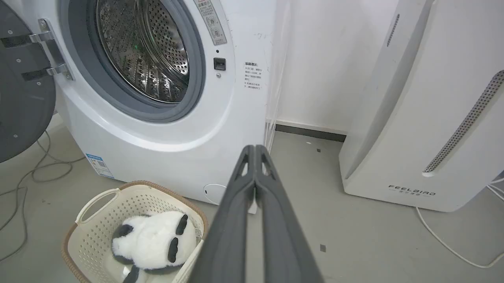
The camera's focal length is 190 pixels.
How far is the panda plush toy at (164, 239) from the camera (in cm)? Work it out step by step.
Physical size ≈ 20.8 cm
Endpoints: (114, 257), (195, 229)
Size in the image = sqrt((195 - 114)^2 + (257 - 229)^2) = 86 px
Depth = focal length * physical size / size in the image = 190 * 20.8 / 86 = 46.0 cm
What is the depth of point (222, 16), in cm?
31.1
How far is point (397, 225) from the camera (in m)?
0.628
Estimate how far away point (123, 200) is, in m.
0.542
